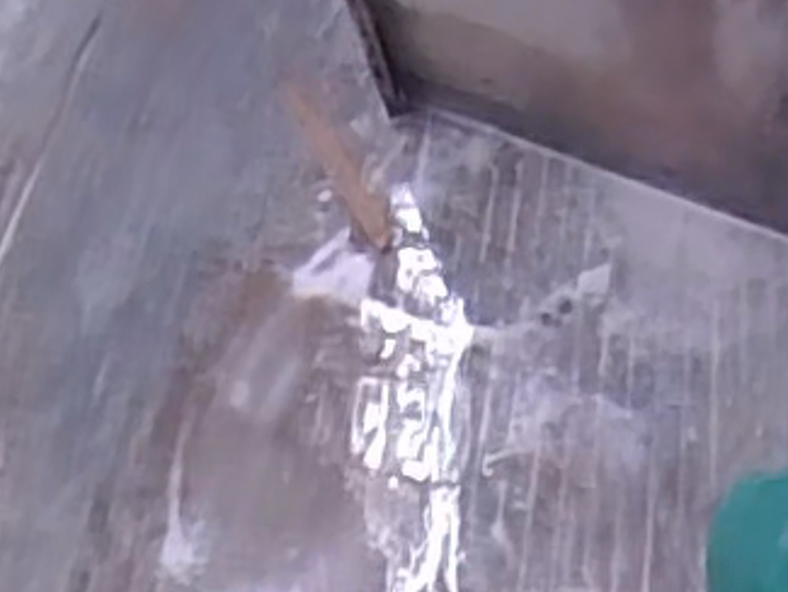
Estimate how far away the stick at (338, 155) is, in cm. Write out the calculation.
Edge pixels: (296, 80), (387, 249)
Real size ≈ 23.7 cm
Size in pixels = √((387 − 296)² + (249 − 80)²) = 192 px
Focal length ≈ 1370 px
Depth = focal length × real size ÷ size in pixels = 1370 × 23.7 ÷ 192 = 169.1 cm
